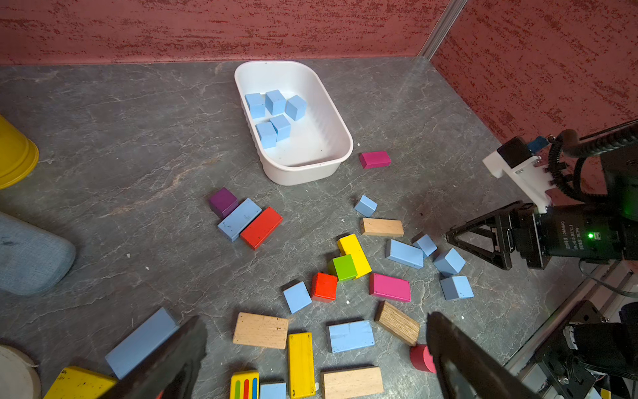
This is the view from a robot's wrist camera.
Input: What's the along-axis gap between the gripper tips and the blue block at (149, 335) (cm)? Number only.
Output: 9.2
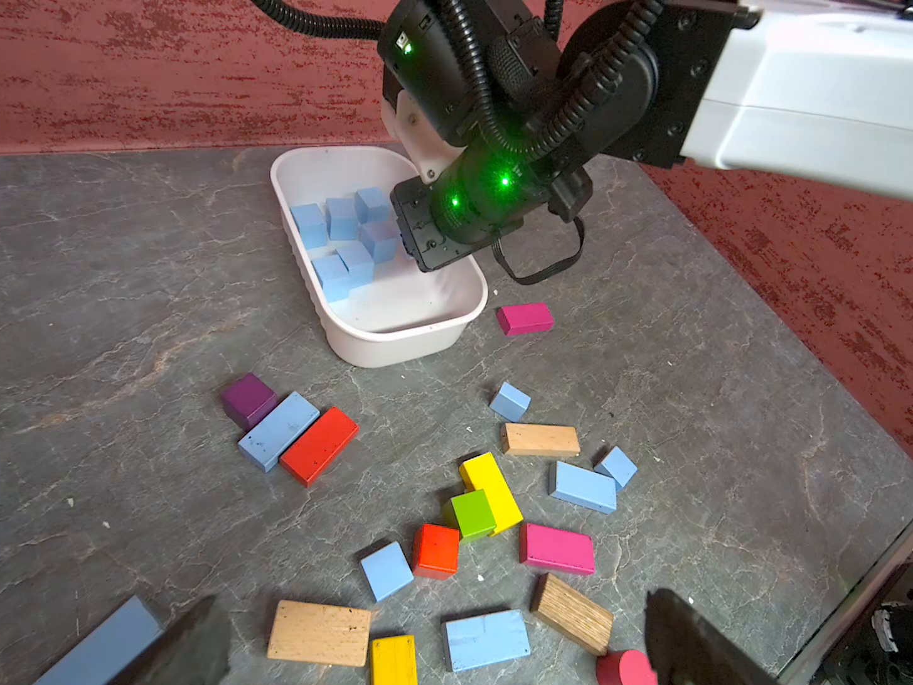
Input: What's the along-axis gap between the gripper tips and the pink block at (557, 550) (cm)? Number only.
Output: 18.7
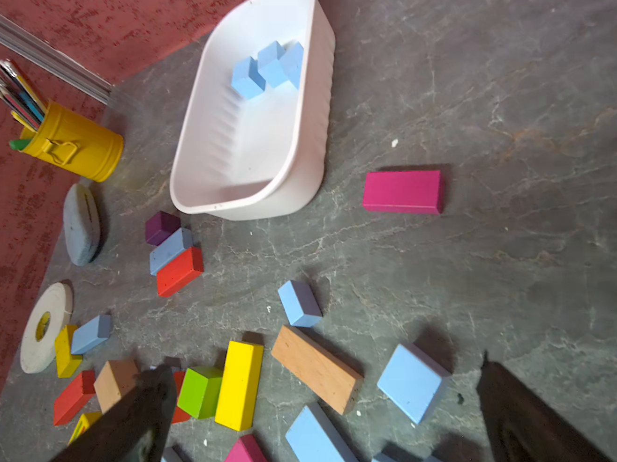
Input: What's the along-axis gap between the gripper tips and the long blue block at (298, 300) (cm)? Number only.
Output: 12.8
